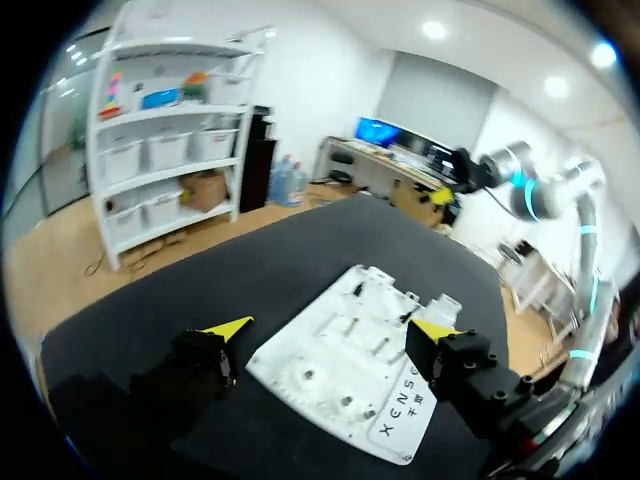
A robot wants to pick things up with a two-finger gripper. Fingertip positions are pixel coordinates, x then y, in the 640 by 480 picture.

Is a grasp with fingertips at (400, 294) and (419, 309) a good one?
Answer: Yes

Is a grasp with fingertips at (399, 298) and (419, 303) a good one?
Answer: Yes

